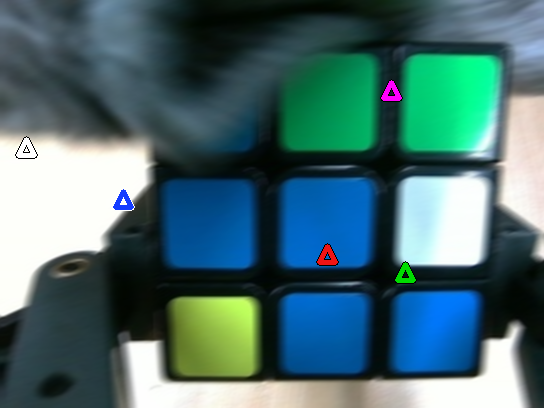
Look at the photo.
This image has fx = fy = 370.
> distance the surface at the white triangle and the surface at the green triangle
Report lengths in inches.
9.6 inches.
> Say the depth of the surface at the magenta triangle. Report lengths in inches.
2.6 inches.
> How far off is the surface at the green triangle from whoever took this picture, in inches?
2.8 inches.
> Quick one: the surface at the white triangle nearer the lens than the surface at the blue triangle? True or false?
False.
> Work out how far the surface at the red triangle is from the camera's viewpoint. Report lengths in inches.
2.8 inches.
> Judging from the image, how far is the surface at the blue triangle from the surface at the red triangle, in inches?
6.2 inches.
